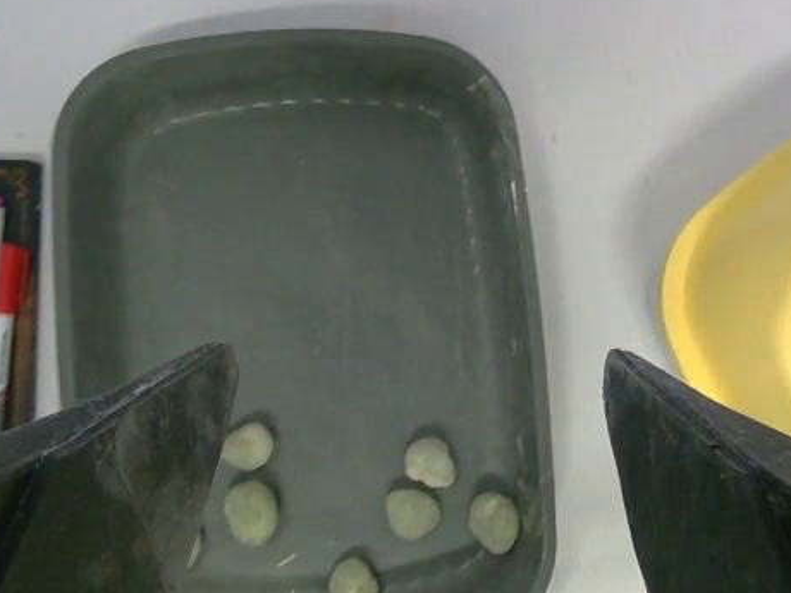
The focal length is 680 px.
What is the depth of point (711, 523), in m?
0.106
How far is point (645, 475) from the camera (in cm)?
13.0
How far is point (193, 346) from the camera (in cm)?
41.7
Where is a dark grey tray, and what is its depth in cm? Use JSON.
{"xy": [301, 198], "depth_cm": 43.0}
